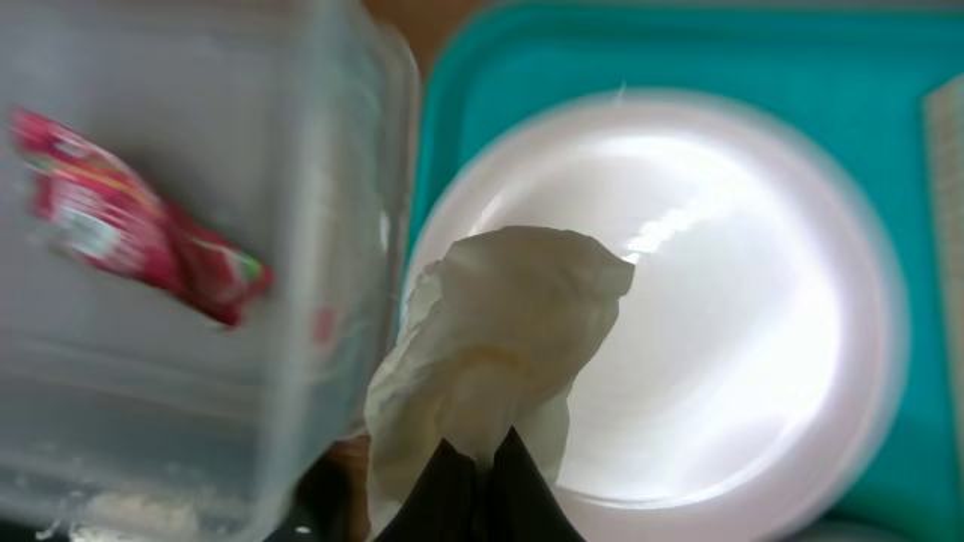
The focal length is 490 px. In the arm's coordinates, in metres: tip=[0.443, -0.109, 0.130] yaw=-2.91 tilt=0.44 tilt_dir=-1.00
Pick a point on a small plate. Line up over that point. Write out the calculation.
Small plate: pixel (741, 381)
Going straight down, the gripper lands at: (526, 337)
Offset right in the picture: about 0.091 m
Offset up in the picture: about -0.015 m
Picture right, in the arm's axes = (cos(yaw), sin(yaw)) = (cos(-2.91), sin(-2.91)) = (-0.973, -0.230)
Picture up, in the arm's axes = (-sin(yaw), cos(yaw)) = (0.230, -0.973)
Move = offset right * picture right + offset up * picture up = 0.091 * (-0.973, -0.230) + (-0.015) * (0.230, -0.973) = (-0.092, -0.006) m
Target = tip + move = (0.443, -0.109) + (-0.092, -0.006) = (0.351, -0.115) m
Distance to move = sqrt((-0.092)^2 + (-0.006)^2) = 0.092 m
Lined up to begin with (within 0.02 m)? 0.092 >= 0.02, so no
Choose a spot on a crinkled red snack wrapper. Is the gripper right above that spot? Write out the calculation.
Crinkled red snack wrapper: pixel (125, 231)
Going straight down, the gripper lands at: (526, 337)
Offset right in the picture: about -0.179 m
Offset up in the picture: about 0.045 m
Picture right, in the arm's axes = (cos(yaw), sin(yaw)) = (cos(-2.91), sin(-2.91)) = (-0.973, -0.230)
Picture up, in the arm's axes = (-sin(yaw), cos(yaw)) = (0.230, -0.973)
Move = offset right * picture right + offset up * picture up = -0.179 * (-0.973, -0.230) + 0.045 * (0.230, -0.973) = (0.185, -0.003) m
Target = tip + move = (0.443, -0.109) + (0.185, -0.003) = (0.628, -0.112) m
Distance to move = sqrt(0.185^2 + (-0.003)^2) = 0.185 m
Lined up (within 0.02 m)? 0.185 >= 0.02, so no
